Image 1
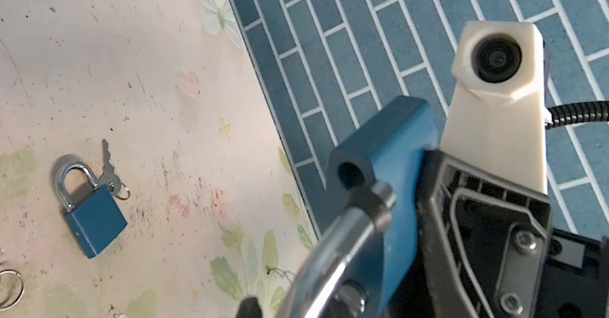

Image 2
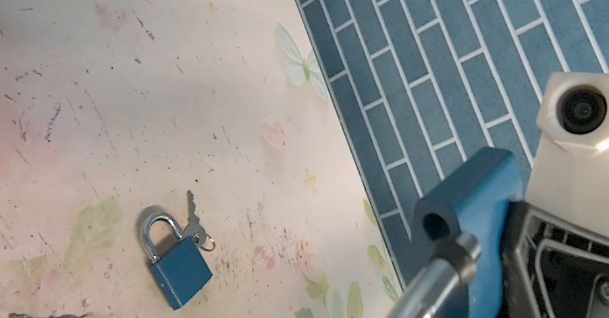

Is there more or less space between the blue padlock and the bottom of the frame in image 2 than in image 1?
less
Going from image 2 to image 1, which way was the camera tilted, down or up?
down
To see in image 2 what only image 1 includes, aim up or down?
down
